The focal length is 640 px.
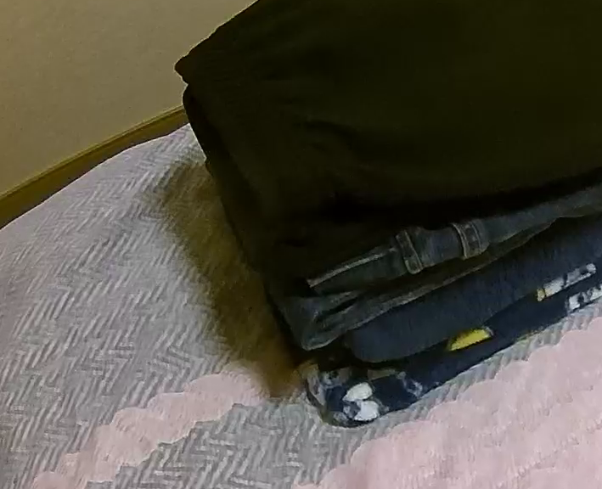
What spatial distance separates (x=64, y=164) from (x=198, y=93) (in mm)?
1137

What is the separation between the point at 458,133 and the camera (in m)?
0.31

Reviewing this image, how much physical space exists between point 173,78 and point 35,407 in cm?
109.9

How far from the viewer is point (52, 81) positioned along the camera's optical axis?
123.7 centimetres

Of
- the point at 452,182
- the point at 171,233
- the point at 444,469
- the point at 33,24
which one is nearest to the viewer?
the point at 452,182

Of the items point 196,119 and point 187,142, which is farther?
point 187,142

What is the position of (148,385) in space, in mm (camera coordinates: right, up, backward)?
(-98, -86, -387)

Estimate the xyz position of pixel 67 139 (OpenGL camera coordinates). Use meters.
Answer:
(-0.525, 0.249, -1.349)

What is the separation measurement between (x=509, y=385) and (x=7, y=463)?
0.33 metres

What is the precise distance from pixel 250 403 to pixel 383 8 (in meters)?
0.25

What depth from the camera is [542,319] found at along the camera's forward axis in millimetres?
390

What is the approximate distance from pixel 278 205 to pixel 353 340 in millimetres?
88

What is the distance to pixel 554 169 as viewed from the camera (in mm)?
292

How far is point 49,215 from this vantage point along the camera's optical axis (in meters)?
0.50

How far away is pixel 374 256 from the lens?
0.30m

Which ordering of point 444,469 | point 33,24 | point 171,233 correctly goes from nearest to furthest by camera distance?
point 444,469 < point 171,233 < point 33,24

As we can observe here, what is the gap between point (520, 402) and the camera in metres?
0.36

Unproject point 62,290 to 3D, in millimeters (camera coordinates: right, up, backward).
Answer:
(-175, -28, -440)

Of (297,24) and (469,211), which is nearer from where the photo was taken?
(469,211)

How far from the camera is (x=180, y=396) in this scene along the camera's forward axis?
38.2 centimetres

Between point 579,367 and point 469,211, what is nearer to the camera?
point 469,211

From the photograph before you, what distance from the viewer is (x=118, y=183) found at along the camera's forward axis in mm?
505
